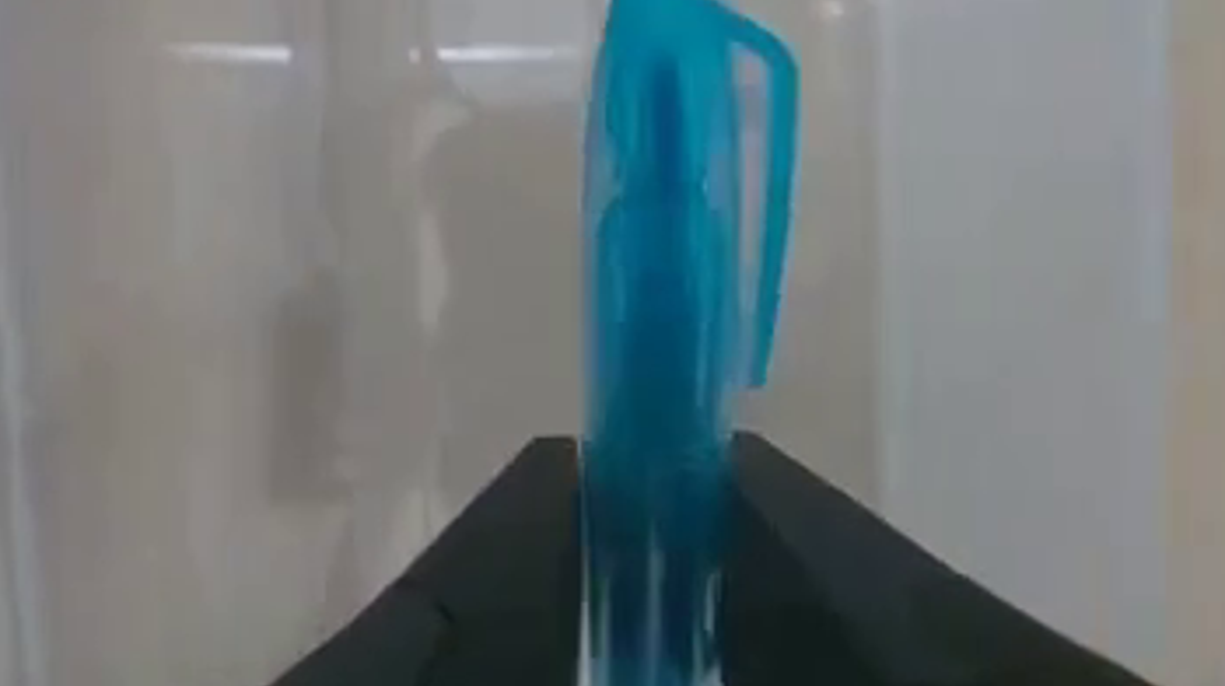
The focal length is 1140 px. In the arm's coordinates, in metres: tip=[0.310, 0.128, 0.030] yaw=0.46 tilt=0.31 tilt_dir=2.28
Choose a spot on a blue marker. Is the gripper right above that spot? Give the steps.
Blue marker: pixel (663, 351)
Where the gripper would land: (647, 481)
Gap right in the image: about 0.000 m
Gap up in the image: about 0.014 m
Image right, in the arm's axes = (cos(yaw), sin(yaw)) = (cos(0.46), sin(0.46)) = (0.896, 0.444)
Image up, in the arm's axes = (-sin(yaw), cos(yaw)) = (-0.444, 0.896)
Move = gap right * image right + gap up * image up = 0.000 * (0.896, 0.444) + 0.014 * (-0.444, 0.896) = (-0.006, 0.013) m
Goal = tip + move = (0.310, 0.128) + (-0.006, 0.013) = (0.304, 0.141) m
Length of the move = sqrt((-0.006)^2 + 0.013^2) = 0.014 m
Lined up (within 0.02 m)? 0.014 < 0.02, so yes
